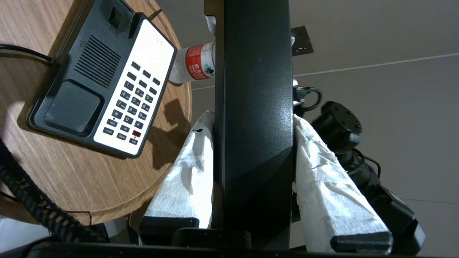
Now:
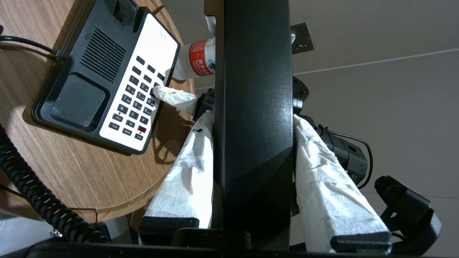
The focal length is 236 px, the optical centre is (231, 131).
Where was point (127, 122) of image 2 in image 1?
[122, 126]
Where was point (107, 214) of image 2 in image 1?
[101, 217]
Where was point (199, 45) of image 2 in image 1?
[195, 49]
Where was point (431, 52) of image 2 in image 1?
[432, 56]
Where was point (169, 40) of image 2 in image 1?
[165, 45]
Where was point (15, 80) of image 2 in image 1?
[10, 86]
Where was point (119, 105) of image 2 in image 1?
[114, 110]
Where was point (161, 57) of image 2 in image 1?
[157, 62]
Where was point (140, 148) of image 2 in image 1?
[135, 152]
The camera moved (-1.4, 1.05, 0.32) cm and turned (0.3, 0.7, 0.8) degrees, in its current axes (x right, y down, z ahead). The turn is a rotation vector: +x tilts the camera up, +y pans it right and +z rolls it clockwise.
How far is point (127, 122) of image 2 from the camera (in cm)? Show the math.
In image 1: (122, 126)
Lens distortion: small
Without the rotation = (122, 126) rotated by (-0.3, -0.7, -0.8) degrees = (118, 129)
Shift in x = 118 - 127 = -9 px, too small to triangulate
Depth ~ 33.2 cm
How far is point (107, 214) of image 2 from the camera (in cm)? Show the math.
In image 1: (101, 217)
Lens distortion: small
Without the rotation = (101, 217) rotated by (-0.3, -0.7, -0.8) degrees = (98, 221)
Shift in x = 98 - 107 = -9 px, too small to triangulate
Depth ~ 33.0 cm
